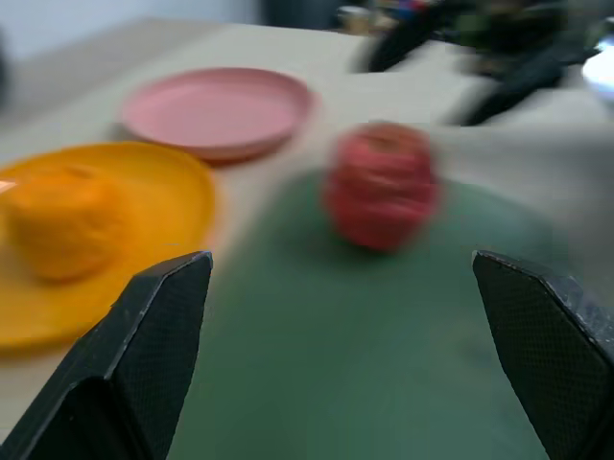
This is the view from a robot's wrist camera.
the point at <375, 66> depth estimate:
0.237 metres
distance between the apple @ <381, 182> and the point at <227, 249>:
0.111 metres
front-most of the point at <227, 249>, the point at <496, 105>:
the point at <496, 105>
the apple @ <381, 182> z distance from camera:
0.205 metres
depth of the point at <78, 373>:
0.056 metres
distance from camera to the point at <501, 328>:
0.088 metres
